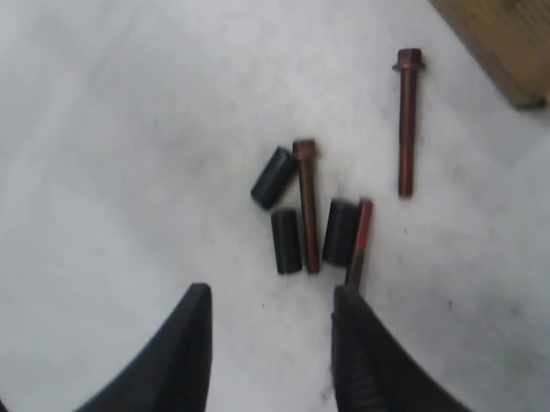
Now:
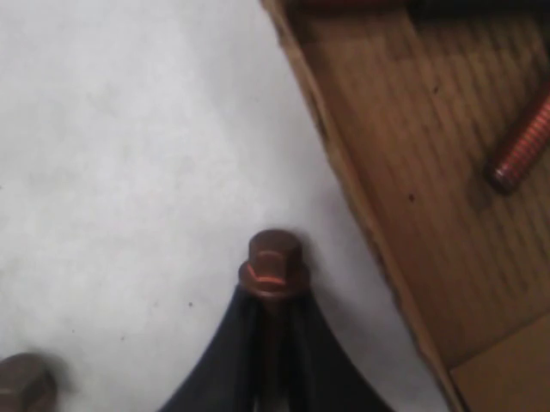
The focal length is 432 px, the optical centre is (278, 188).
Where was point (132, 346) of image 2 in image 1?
[362, 150]
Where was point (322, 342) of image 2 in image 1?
on the gripper
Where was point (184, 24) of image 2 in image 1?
out of view
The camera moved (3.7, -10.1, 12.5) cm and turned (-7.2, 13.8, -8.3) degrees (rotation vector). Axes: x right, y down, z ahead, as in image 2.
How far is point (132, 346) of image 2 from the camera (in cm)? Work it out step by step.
Match in image 1: (362, 150)
Lens distortion: small
Without the rotation = (362, 150) rotated by (7.2, -13.8, 8.3) degrees = (266, 101)
Disparity in y = 101 − 346 = -245 px
Pixels from centre = 101 − 188 = -87 px
Depth = (focal length × move down − pixels from centre × move ahead) / disparity = (432 × (-10.1) − (-87) × 12.5) / (-245) = (-4363.2 − (-1087.5)) / (-245) = -3275.7 / (-245) = 13.4 cm
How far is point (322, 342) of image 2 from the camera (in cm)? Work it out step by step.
Match in image 1: it moves with the camera, so can't triangulate
Depth ≈ 9.3 cm
